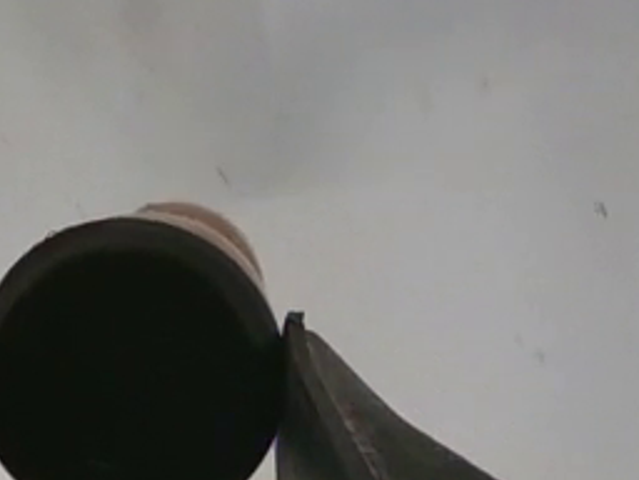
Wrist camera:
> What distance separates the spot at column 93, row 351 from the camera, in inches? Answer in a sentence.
The camera is separated from the spot at column 93, row 351 by 5.3 in.
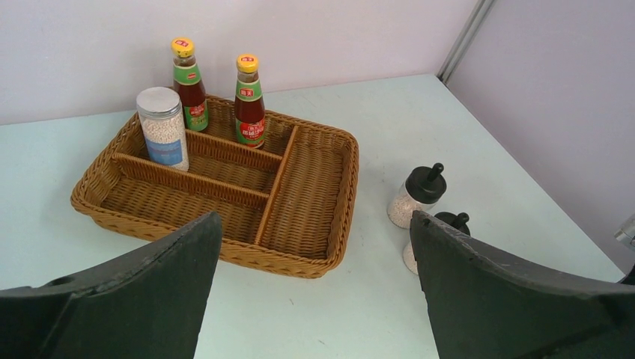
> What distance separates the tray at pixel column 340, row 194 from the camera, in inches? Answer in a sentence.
The camera is separated from the tray at pixel column 340, row 194 by 22.5 in.
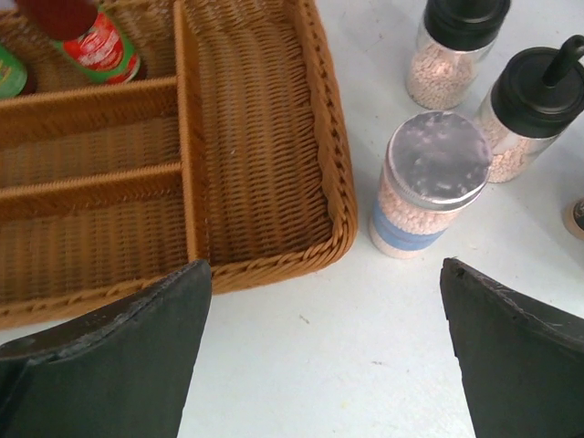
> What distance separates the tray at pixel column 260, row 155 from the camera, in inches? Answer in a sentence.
The camera is separated from the tray at pixel column 260, row 155 by 14.8 in.
